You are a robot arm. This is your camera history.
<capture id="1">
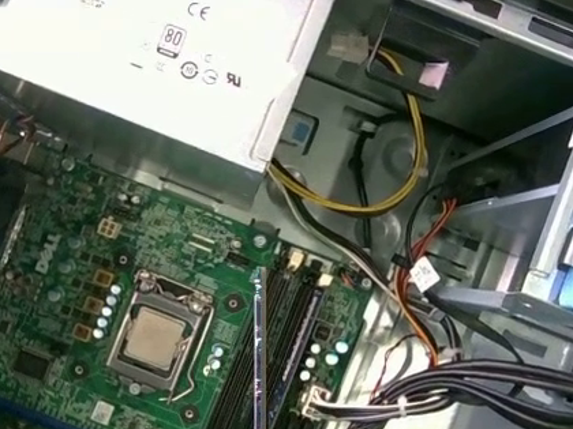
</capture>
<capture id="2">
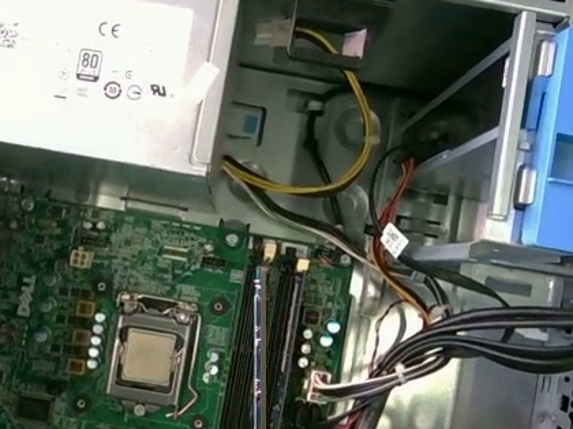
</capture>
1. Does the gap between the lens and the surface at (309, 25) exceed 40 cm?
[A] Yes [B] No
[B]
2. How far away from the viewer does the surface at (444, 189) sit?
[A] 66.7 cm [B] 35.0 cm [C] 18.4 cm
[B]
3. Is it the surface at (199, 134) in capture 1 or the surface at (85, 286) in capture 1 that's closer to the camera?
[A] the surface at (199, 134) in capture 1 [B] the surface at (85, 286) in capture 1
[A]
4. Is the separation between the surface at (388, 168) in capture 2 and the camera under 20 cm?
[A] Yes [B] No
[B]
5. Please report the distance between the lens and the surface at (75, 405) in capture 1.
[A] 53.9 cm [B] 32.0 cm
[B]
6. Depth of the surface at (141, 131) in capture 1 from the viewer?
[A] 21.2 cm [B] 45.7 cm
[A]
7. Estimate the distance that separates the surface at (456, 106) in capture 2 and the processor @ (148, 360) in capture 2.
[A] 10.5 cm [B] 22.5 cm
[B]
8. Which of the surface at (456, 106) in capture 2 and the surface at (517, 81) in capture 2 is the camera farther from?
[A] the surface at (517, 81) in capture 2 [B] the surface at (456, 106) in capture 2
[B]
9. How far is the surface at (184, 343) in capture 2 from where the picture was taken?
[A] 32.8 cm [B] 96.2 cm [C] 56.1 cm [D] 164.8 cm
[A]
